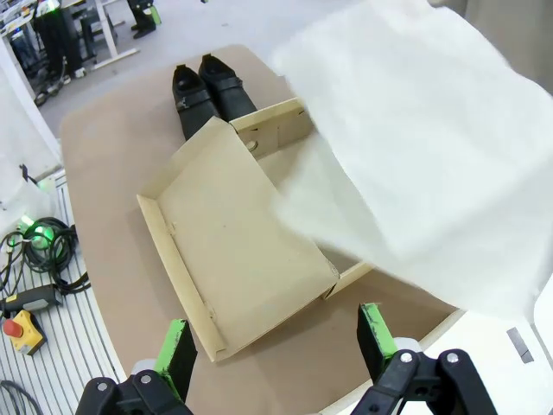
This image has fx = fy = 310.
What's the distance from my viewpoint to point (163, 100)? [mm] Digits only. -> 756
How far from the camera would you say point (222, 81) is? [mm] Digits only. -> 646
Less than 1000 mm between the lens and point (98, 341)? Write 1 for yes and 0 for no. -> 1
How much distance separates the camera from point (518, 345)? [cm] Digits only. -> 34.7
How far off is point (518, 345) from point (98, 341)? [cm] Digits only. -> 76.3
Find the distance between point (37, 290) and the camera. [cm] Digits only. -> 55.3
